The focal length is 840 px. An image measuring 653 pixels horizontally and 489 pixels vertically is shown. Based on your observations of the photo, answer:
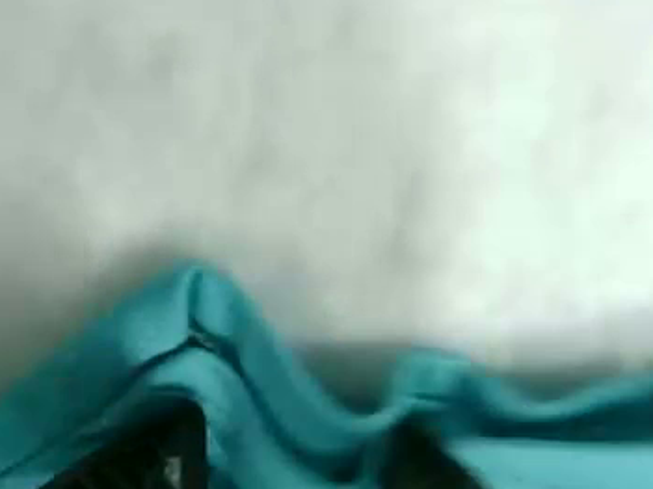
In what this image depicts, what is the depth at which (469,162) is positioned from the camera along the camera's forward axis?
0.13 m

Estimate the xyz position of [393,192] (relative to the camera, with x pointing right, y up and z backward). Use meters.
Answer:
(0.010, 0.008, -0.135)

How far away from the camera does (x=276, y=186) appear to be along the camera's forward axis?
0.13m

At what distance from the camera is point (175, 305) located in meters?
0.12

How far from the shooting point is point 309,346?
5.72 inches

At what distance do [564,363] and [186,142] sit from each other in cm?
7.5

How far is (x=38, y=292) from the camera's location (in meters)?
0.14

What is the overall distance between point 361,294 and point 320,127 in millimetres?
29

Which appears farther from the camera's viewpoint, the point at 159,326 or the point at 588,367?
the point at 588,367

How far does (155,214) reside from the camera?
0.14 metres

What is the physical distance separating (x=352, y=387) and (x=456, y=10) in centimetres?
6.5

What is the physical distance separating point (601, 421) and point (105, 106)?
0.307 feet

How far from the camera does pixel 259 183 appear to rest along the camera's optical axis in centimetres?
13.3

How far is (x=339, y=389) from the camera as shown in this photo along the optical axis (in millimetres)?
149

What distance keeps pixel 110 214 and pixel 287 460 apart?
1.94 inches

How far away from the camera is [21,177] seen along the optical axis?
0.13 meters

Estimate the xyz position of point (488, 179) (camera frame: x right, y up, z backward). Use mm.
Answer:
(25, 10, -135)

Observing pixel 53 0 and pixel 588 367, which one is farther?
pixel 588 367

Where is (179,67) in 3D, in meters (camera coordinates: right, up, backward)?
(-0.022, 0.026, -0.126)
